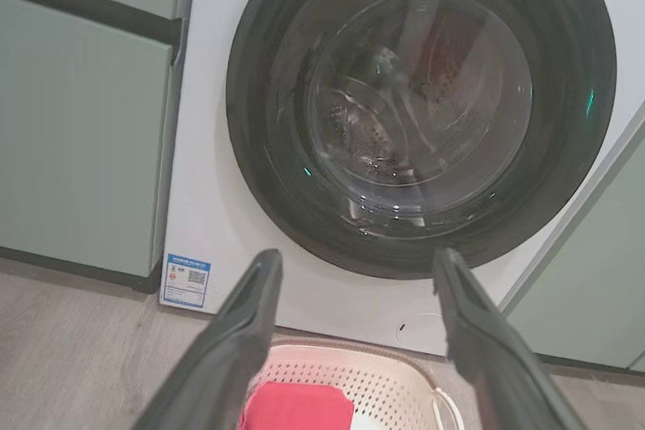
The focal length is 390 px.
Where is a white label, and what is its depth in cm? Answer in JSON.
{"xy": [186, 283], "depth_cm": 67.4}
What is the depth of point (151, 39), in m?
0.460
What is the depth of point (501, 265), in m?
0.689
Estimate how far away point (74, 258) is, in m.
0.633
